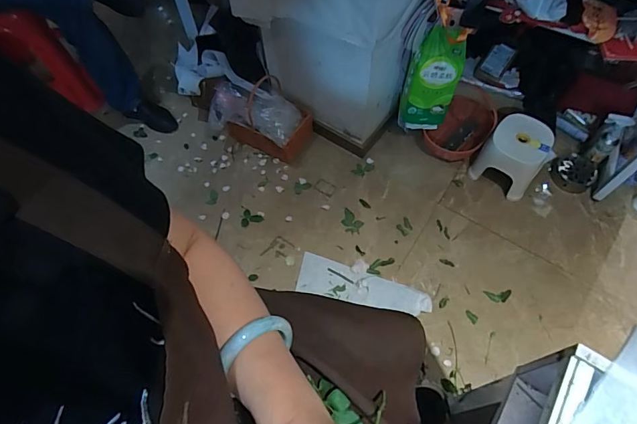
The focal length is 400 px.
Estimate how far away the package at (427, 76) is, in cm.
134.1
